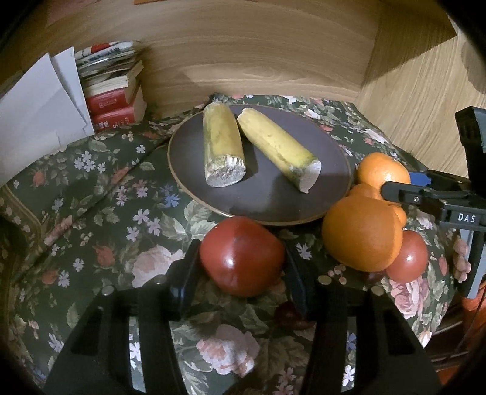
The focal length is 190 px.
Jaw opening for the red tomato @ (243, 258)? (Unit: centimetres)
approximately 4.1 cm
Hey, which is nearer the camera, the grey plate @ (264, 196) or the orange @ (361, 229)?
the orange
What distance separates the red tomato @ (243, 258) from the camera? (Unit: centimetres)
approximately 8.8 cm
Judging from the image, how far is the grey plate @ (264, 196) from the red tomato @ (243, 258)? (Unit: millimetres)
approximately 82 mm
